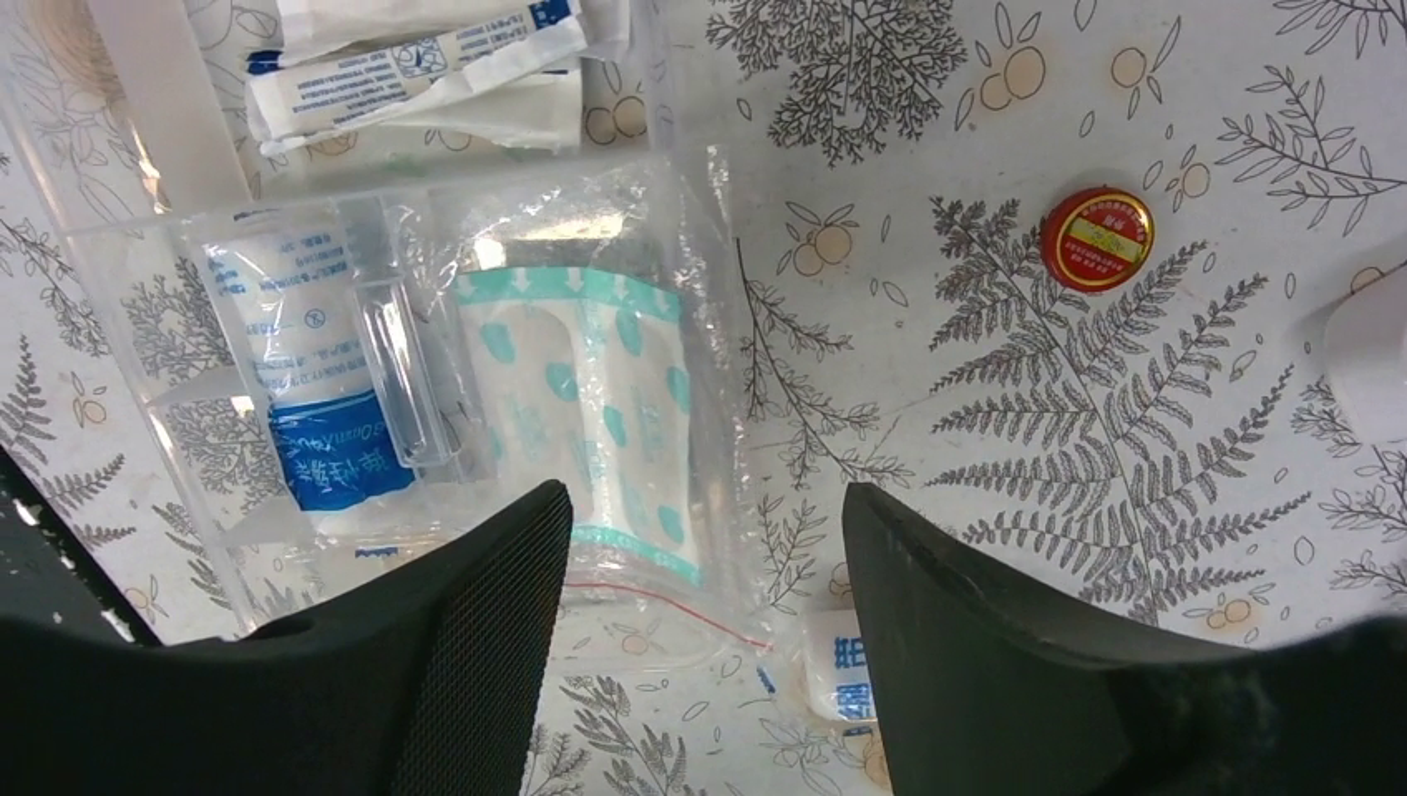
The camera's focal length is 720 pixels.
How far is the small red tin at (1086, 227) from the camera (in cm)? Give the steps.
Physical span ≈ 2.6 cm
Edges: (1061, 202), (1133, 274)
Span in pixels = √((1133 − 1061)² + (274 − 202)²) = 102 px
Depth = focal length × physical span / span in pixels = 720 × 2.6 / 102 = 18.4 cm
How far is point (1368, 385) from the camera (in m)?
0.17
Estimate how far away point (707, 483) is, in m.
0.22
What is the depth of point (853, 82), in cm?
17.4
